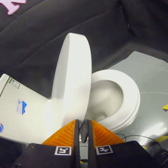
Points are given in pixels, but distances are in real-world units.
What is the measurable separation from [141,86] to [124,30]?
27.47 inches

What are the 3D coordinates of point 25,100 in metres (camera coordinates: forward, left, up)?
(0.446, 0.309, -0.108)

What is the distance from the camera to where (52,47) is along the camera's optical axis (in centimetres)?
77.7

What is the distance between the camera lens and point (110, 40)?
0.896m

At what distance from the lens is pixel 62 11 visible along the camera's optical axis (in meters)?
0.542

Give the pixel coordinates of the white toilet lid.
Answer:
(71,73)

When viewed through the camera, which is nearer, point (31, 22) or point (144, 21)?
point (31, 22)

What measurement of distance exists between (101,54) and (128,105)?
2.657 feet

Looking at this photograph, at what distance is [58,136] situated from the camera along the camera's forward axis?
93mm

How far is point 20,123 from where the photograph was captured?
0.329 meters

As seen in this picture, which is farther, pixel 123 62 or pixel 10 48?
pixel 123 62

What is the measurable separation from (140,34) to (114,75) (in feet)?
2.918

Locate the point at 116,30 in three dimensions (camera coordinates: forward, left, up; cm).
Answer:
(82.0, -34.3, 63.0)

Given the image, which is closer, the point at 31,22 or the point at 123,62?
the point at 31,22

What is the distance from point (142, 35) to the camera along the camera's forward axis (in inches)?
32.52

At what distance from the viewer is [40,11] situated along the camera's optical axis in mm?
483

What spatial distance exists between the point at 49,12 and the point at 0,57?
0.651 m

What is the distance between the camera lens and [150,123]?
553 millimetres

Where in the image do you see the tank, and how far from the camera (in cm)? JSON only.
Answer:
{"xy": [12, 110], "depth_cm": 33.5}
